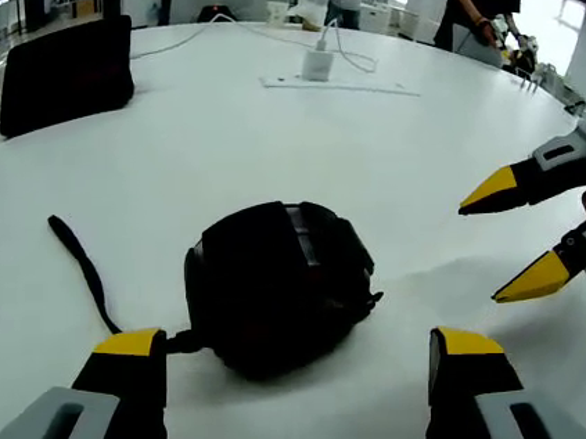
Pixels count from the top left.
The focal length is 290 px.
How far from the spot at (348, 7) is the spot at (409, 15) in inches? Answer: Around 128.3 inches.
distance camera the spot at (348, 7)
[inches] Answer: Around 88.8 inches.
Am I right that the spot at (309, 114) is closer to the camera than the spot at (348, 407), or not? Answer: No.
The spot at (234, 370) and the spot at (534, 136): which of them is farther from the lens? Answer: The spot at (534, 136).
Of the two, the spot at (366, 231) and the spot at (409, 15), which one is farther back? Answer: The spot at (409, 15).
